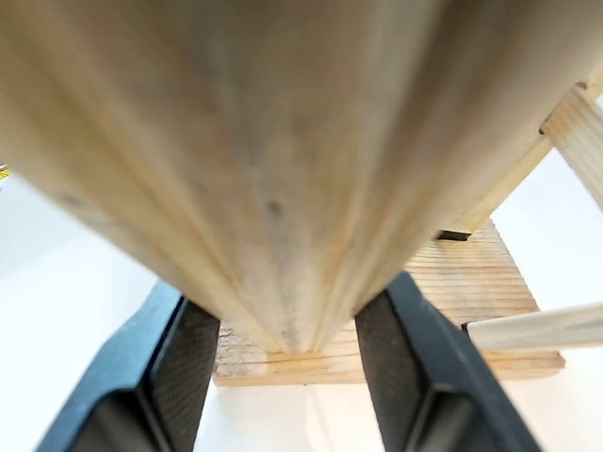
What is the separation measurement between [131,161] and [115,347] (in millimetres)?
40

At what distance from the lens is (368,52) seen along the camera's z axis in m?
0.034

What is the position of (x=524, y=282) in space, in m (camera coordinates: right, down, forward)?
(0.167, 0.029, 0.210)

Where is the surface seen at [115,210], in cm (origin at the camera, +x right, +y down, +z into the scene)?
(-3.0, -0.5, 4.8)

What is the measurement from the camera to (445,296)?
19.5 centimetres

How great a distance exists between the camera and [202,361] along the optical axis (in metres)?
0.076

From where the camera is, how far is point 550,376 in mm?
185

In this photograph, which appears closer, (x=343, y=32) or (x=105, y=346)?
(x=343, y=32)

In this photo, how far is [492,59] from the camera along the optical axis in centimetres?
3.6

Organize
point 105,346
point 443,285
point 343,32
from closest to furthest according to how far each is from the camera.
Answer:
1. point 343,32
2. point 105,346
3. point 443,285

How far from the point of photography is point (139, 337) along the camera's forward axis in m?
0.060

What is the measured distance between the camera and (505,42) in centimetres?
3.5

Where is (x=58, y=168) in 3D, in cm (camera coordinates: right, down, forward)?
(-3.5, -1.1, 4.2)

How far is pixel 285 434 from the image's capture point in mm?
168

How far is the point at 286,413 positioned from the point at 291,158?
0.177m

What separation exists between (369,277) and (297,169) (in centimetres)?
3.4

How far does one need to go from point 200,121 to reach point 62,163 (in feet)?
0.071

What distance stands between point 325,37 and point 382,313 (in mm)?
57

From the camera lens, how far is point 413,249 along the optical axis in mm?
61

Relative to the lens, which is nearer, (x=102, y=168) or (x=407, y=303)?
(x=102, y=168)

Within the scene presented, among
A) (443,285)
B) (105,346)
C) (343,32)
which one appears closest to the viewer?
(343,32)

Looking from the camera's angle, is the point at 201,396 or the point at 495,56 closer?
the point at 495,56

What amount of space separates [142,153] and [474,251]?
23.7 cm
